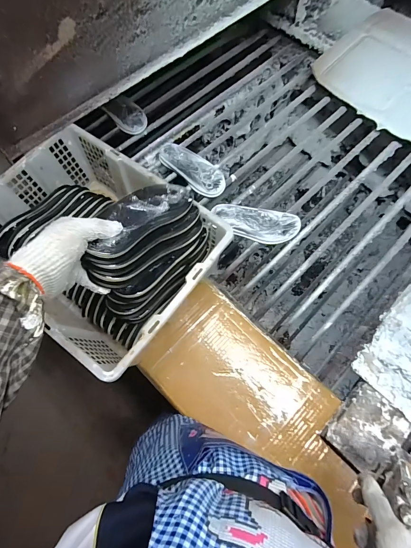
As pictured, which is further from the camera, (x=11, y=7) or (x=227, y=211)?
(x=227, y=211)

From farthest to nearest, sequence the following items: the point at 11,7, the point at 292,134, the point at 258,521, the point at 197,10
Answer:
the point at 292,134 → the point at 197,10 → the point at 11,7 → the point at 258,521

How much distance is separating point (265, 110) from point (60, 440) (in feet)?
5.46

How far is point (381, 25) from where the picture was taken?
98.6 cm

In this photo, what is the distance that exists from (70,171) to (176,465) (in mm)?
695

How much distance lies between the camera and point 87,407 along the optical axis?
1313 millimetres

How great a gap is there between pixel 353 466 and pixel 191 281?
44.5cm

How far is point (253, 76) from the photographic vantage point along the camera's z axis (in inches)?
41.61

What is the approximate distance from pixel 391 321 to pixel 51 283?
616 mm

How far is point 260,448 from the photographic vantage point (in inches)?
22.49

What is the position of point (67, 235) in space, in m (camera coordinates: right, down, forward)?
(-0.163, -0.045, 0.348)

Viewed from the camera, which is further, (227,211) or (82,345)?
(227,211)

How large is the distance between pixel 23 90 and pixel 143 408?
1189mm

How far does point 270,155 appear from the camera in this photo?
1339 mm

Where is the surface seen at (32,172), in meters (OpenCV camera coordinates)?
(-0.392, -0.231, 0.669)

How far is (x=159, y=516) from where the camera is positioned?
26.5 centimetres

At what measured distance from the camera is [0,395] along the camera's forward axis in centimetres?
32.1

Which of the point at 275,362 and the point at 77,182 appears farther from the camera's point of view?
the point at 77,182

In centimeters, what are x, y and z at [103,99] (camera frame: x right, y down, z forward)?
(-23.9, -41.0, 69.3)

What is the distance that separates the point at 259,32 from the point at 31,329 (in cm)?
135.0

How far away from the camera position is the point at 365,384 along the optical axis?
0.59m

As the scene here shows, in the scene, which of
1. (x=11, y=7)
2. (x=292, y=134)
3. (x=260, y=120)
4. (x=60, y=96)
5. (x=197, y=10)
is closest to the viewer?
(x=11, y=7)

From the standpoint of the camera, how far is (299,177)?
4.284ft
